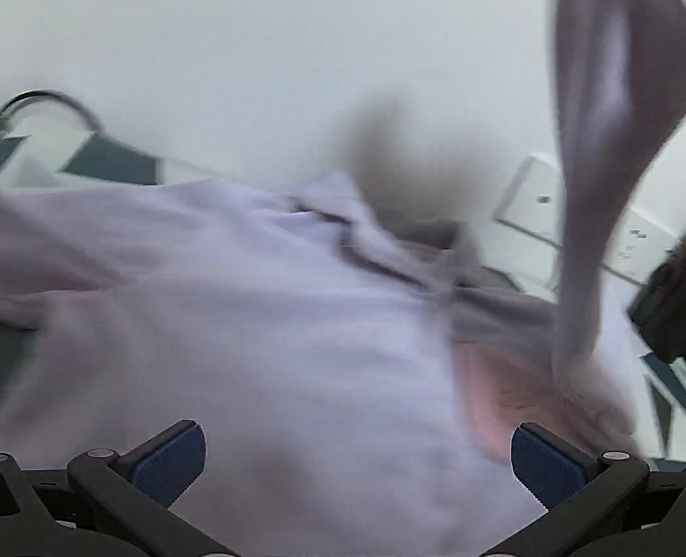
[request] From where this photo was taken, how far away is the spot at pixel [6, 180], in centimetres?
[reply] 35 cm
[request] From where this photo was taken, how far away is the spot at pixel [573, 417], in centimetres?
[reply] 34 cm
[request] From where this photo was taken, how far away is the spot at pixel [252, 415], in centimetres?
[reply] 25 cm
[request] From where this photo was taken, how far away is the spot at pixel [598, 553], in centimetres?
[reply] 6 cm
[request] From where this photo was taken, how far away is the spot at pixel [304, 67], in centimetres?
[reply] 47 cm
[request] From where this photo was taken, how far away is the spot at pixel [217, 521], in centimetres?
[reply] 19 cm
